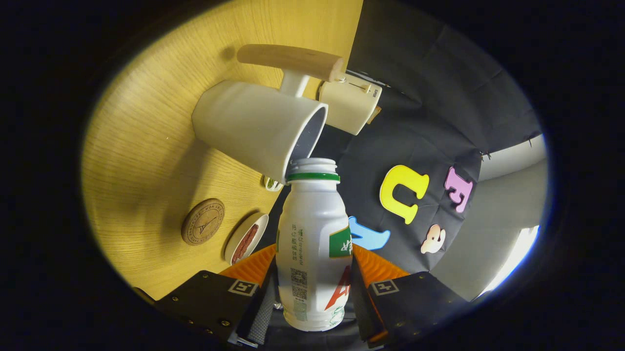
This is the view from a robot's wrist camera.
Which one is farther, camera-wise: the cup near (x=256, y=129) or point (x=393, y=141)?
point (x=393, y=141)
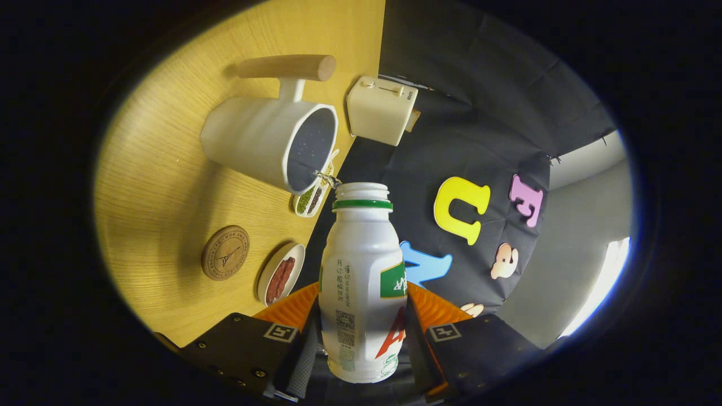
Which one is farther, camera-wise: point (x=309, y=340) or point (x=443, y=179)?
point (x=443, y=179)
